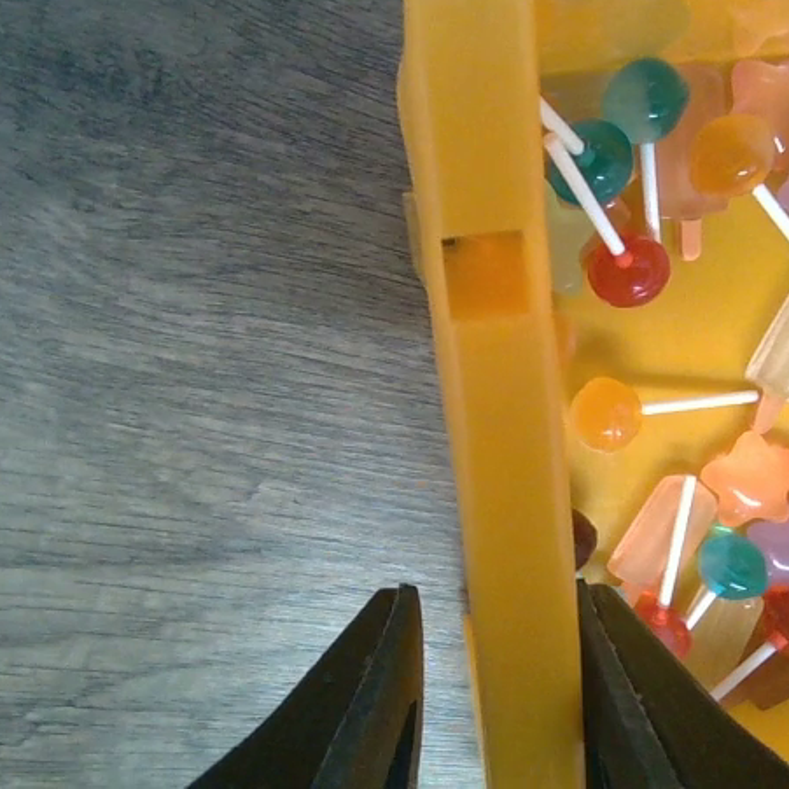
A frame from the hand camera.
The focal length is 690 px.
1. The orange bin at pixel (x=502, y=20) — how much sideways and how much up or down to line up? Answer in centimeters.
right 0.0 cm, up 7.4 cm
